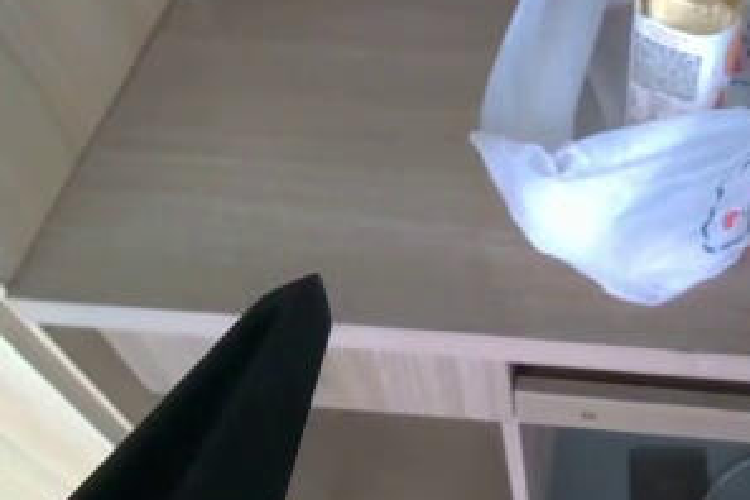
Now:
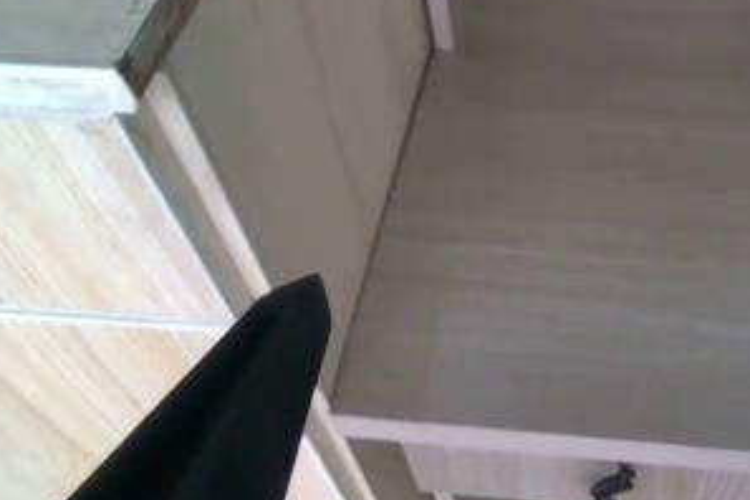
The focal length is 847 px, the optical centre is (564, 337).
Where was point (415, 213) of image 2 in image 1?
[127, 127]
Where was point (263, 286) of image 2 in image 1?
out of view
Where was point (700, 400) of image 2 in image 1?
[347, 283]
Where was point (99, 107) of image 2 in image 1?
out of view
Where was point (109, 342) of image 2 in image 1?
out of view
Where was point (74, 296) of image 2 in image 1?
out of view
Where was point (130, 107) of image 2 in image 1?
out of view
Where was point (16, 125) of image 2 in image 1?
out of view
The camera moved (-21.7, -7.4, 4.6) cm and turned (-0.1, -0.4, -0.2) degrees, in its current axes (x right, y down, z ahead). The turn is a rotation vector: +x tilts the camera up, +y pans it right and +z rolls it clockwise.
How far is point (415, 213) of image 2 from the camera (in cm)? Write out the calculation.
Match in image 1: (127, 127)
Lens distortion: small
With the camera's turn undone = (127, 127) rotated by (0.1, 0.4, 0.2) degrees = (135, 125)
Shift in x = 135 - 415 = -280 px
Pixels from centre = 135 - 564 = -429 px
Depth = (focal length * move right - pixels from centre * move ahead) / shift = (847 * (-21.7) - (-429) * 4.6) / (-280) = (-18379.9 - (-1973.4)) / (-280) = -16406.5 / (-280) = 58.6 cm
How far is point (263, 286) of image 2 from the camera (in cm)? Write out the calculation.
Match in image 1: out of view, so can't triangulate
Depth by eye ~ 39.3 cm
